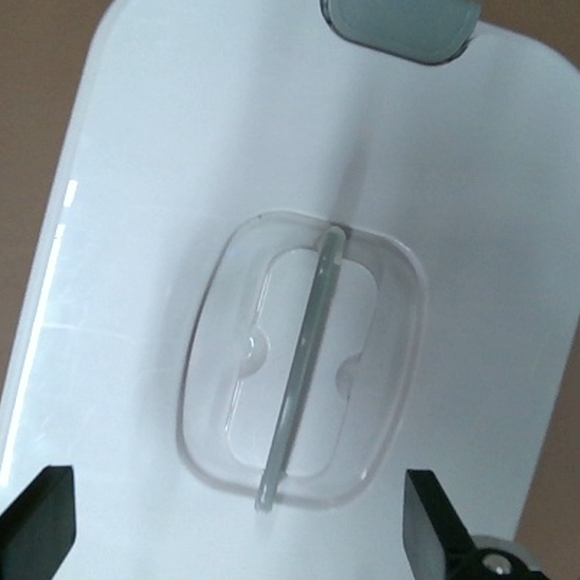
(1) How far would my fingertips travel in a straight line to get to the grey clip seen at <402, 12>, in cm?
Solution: 19.1
